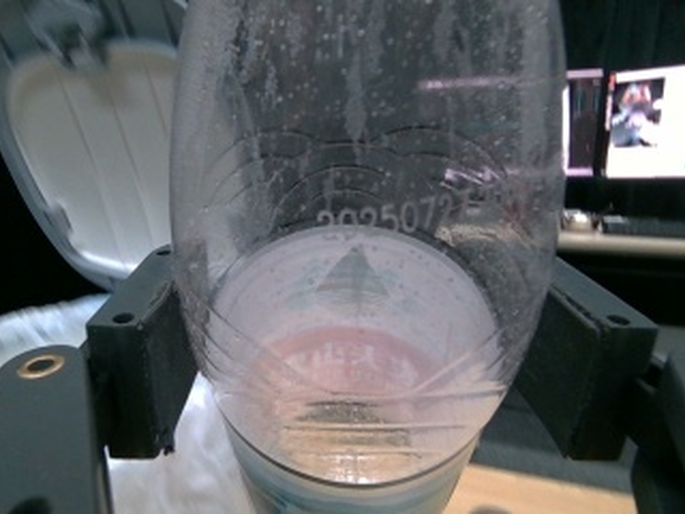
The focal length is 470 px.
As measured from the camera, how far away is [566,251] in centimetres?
138.9

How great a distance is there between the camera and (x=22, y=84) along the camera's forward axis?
0.922ft

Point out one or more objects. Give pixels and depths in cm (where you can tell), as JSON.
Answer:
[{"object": "lit monitor", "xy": [679, 118], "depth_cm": 141.7}, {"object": "lid", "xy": [90, 129], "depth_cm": 28.8}, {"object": "bottle", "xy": [360, 215]}]

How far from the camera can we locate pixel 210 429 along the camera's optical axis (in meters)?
0.20

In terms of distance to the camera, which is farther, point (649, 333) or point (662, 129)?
point (662, 129)

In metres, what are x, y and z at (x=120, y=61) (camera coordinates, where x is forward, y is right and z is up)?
(0.255, -0.126, 0.112)

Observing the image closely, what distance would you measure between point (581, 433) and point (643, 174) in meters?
1.69

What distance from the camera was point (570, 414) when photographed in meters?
0.08

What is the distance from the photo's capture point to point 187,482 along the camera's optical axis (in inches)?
7.58

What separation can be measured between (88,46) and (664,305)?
1766 millimetres

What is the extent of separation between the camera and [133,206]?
1.020ft

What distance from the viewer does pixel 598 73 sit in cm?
147.5

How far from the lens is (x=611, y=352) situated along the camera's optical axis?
2.95 inches

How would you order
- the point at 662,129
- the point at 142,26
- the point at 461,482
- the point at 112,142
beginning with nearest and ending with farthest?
the point at 142,26 → the point at 112,142 → the point at 461,482 → the point at 662,129

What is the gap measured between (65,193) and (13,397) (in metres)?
0.31

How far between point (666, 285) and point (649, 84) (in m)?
0.62

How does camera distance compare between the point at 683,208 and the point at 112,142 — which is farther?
the point at 683,208

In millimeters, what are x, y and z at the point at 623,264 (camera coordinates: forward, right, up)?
(1529, 886, -24)
